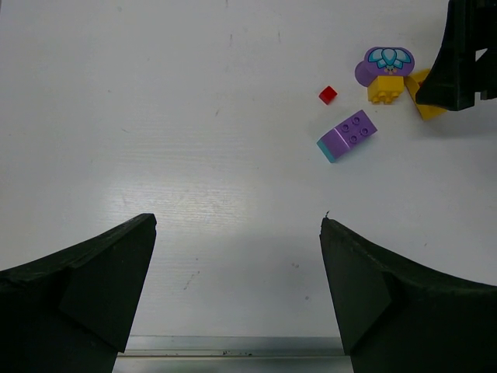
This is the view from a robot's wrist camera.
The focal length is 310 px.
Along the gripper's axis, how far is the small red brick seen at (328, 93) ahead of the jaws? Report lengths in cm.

25.5cm

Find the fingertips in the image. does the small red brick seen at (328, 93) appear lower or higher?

higher

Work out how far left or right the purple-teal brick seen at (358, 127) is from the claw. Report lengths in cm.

13.1cm to the right

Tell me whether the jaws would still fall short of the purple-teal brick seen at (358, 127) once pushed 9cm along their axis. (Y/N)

Y

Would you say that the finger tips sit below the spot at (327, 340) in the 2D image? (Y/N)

N

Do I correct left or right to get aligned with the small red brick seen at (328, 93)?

right

